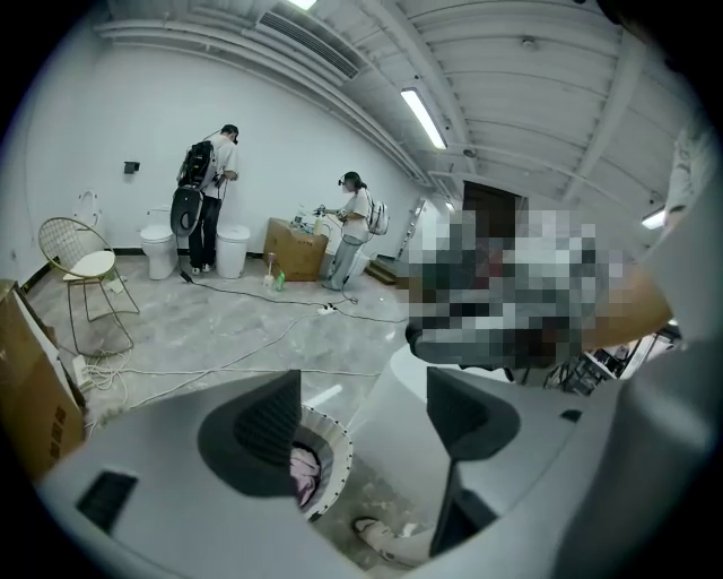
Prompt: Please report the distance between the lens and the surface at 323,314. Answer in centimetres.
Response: 172 cm

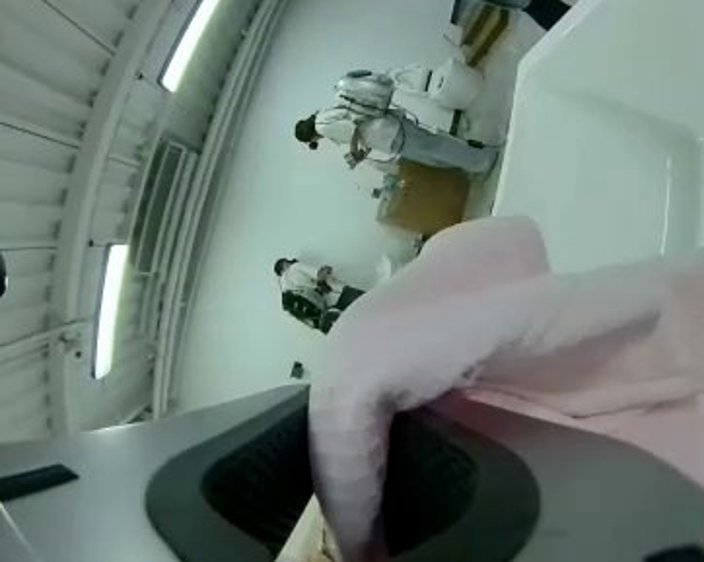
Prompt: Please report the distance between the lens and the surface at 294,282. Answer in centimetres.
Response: 276 cm

